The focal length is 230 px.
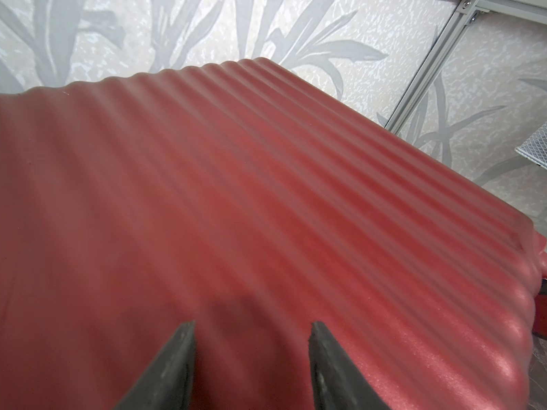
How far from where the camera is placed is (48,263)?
10.3cm

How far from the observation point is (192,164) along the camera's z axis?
0.528 feet

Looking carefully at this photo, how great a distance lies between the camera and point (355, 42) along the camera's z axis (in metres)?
0.481

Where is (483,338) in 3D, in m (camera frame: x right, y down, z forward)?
(0.118, 0.071, 0.143)

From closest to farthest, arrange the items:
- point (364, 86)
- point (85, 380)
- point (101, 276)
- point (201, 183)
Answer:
point (85, 380) → point (101, 276) → point (201, 183) → point (364, 86)

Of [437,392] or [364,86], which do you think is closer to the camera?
[437,392]

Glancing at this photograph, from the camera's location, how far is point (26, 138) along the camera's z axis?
0.450 feet

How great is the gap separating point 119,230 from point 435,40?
0.765m

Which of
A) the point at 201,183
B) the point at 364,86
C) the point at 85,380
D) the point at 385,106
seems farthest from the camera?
the point at 385,106

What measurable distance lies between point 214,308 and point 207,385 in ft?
0.093

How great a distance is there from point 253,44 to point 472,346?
0.427 m

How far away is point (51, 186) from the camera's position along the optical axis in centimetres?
12.4

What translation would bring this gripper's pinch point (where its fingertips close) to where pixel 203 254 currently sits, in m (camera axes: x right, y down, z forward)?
(-0.030, -0.024, 0.032)

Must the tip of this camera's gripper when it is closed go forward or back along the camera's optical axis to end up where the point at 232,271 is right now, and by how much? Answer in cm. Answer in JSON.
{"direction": "forward", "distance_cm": 3.0}

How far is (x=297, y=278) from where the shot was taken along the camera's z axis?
0.133 metres

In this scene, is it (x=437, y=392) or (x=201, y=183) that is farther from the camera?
(x=201, y=183)

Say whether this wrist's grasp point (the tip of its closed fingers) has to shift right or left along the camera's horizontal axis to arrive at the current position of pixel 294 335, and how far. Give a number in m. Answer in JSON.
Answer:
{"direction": "right", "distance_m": 0.019}

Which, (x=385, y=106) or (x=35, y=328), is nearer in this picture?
(x=35, y=328)

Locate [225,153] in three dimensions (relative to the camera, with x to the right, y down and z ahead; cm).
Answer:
(-3.8, -3.7, 17.4)

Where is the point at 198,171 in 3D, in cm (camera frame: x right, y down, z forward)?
(-5.4, -2.3, 15.9)

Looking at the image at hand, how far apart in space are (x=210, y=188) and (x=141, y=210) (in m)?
0.046

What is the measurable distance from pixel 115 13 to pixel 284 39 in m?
0.258

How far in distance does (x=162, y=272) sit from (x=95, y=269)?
0.106 ft

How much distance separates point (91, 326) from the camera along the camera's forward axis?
0.092 metres

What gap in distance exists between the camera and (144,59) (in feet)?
1.023

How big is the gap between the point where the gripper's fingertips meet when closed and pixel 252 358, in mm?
15

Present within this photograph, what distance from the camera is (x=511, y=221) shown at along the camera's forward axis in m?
0.215
